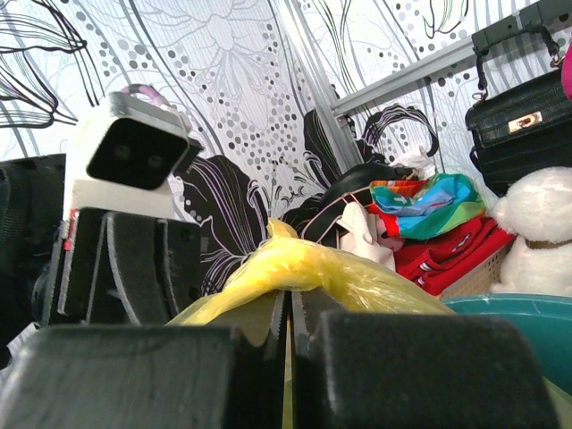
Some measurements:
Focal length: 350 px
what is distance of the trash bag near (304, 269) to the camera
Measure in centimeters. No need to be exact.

11

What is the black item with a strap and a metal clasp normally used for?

Carrying personal belongings

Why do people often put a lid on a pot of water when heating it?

The lid keeps heat in, so the water boils sooner.

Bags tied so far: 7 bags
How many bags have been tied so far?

7 bags have been tied so far.

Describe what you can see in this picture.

A gripper is holding yellow plastic over a teal container, with another robot arm on the left and folded clothes, a black handbag and a white fluffy toy behind.

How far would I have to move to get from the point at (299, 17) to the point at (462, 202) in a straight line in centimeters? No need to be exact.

54

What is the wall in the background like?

It is a pale wall covered in a black and grey pattern of flowers and dots.

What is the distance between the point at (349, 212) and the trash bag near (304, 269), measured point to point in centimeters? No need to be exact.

55

